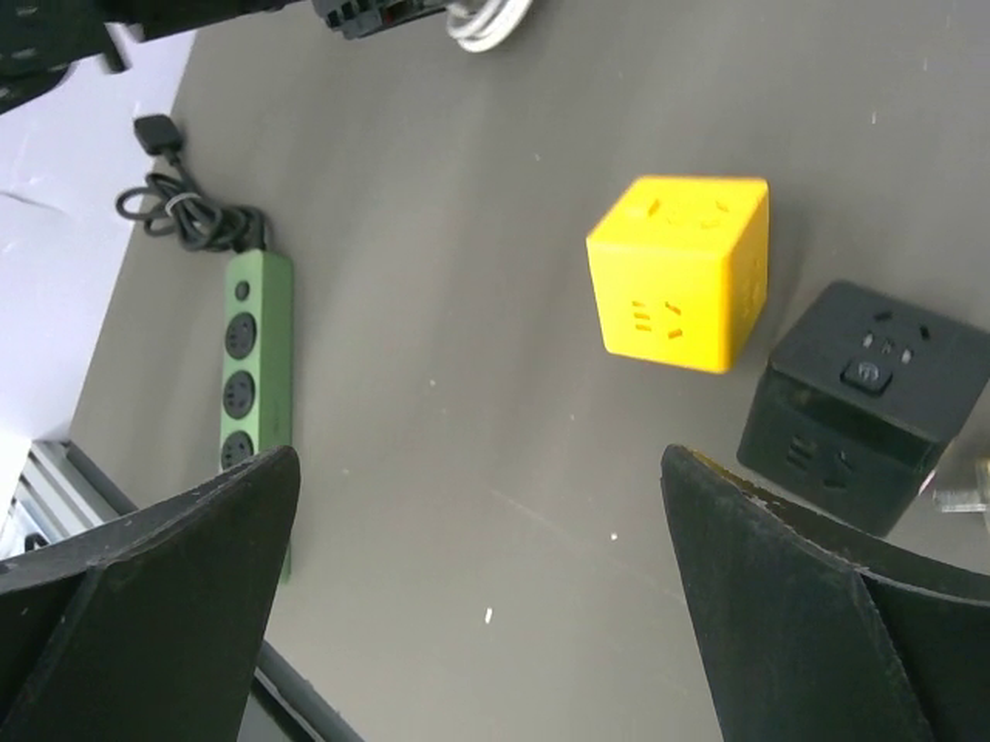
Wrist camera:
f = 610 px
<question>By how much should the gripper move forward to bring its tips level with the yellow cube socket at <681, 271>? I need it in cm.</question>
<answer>10.1 cm</answer>
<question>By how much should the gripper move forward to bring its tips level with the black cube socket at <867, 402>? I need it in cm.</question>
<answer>3.5 cm</answer>
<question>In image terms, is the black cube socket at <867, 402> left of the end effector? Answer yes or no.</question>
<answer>no</answer>
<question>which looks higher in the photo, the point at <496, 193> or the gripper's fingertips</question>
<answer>the point at <496, 193></answer>
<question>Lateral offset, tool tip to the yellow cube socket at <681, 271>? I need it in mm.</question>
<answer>right by 76 mm</answer>
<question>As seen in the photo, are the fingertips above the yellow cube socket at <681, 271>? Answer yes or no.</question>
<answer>no</answer>
